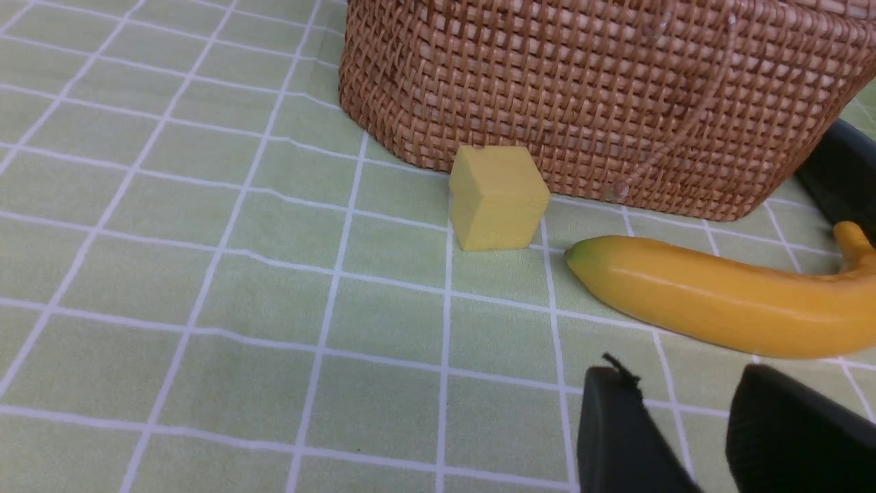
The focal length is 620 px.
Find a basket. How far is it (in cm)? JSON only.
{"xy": [671, 100], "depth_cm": 27.7}
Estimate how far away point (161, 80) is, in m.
0.306
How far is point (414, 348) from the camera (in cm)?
23.0
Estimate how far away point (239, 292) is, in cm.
22.7
